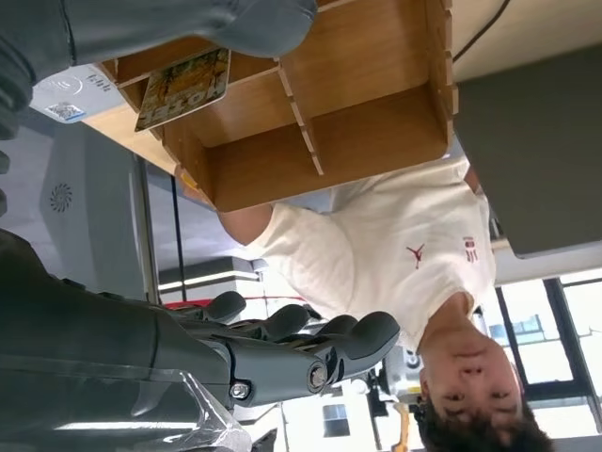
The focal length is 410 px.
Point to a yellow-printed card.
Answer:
(182, 87)

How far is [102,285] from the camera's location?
109.6cm

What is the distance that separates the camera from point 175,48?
0.227 meters

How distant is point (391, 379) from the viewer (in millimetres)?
1788

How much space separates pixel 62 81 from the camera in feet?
0.958

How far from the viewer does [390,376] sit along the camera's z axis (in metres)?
1.793

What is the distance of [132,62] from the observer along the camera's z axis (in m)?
0.232
